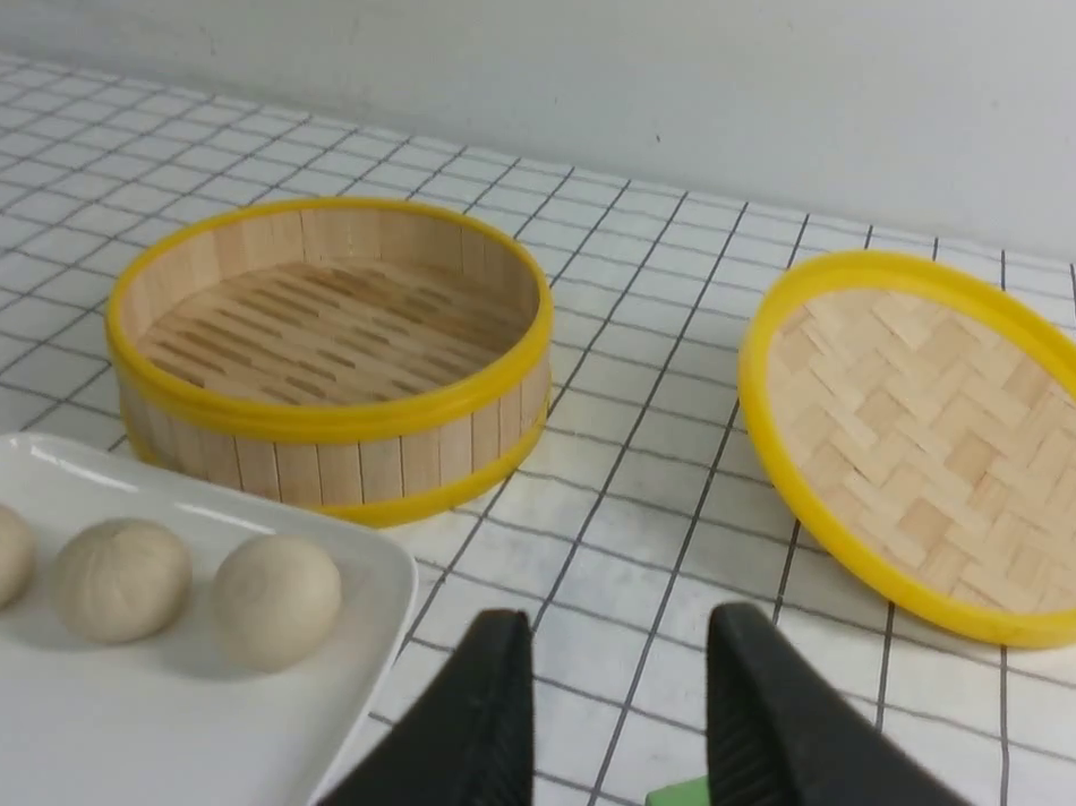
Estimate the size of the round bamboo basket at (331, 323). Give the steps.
Actual size ≈ 20.3 cm
Opposite edges: (110, 353), (548, 368)
Size in the image = √((548 - 110)² + (368 - 353)²) = 438 px
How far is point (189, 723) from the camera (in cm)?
38.5
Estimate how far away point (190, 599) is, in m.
0.43
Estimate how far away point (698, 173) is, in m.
0.79
